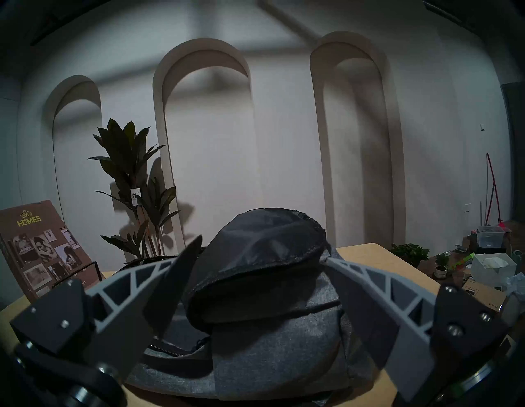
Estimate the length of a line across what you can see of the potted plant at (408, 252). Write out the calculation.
Actual size ≈ 28.9 cm
Endpoints: (392, 245), (424, 259)
Size in pixels = √((424 − 392)² + (259 − 245)²) = 35 px
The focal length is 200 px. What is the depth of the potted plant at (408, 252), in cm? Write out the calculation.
Depth = focal length × actual size / size in pixels = 200 × 28.9 / 35 = 165.1 cm
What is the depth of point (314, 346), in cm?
17.8
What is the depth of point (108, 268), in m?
1.817
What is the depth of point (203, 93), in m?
1.671
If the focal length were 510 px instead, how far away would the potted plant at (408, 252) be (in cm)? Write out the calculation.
Depth = focal length × actual size / size in pixels = 510 × 28.9 / 35 = 421.1 cm
